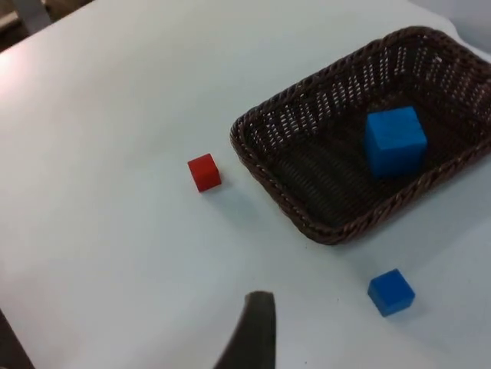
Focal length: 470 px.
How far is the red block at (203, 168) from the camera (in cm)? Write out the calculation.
Real span ≈ 3.8 cm
Edge pixels: (199, 158), (211, 187)
Span in the image = √((211 - 199)² + (187 - 158)²) = 31 px
Distance = focal length × real span / span in the image = 470 × 3.8 / 31 = 57.6 cm
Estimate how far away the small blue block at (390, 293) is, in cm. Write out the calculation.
Real span ≈ 3.7 cm
Edge pixels: (379, 275), (401, 309)
Span in the image = √((401 - 379)² + (309 - 275)²) = 40 px
Distance = focal length × real span / span in the image = 470 × 3.7 / 40 = 43.5 cm
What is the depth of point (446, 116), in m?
0.569
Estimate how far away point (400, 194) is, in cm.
44.8
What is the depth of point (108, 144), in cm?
61.8
